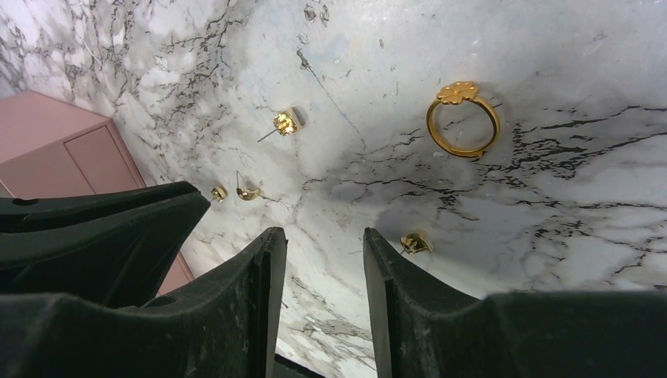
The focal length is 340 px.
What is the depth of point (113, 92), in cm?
23.4
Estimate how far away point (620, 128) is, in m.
0.08
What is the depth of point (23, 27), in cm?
26.4
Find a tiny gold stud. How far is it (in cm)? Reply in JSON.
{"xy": [415, 243], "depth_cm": 13.9}
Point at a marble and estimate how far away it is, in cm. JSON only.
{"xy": [540, 216], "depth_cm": 10.4}
